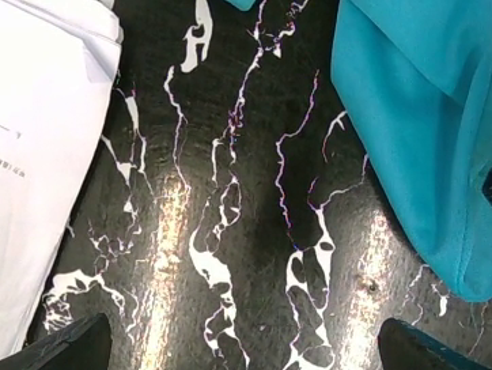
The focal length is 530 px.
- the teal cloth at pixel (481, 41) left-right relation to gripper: right
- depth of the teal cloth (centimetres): 24.4
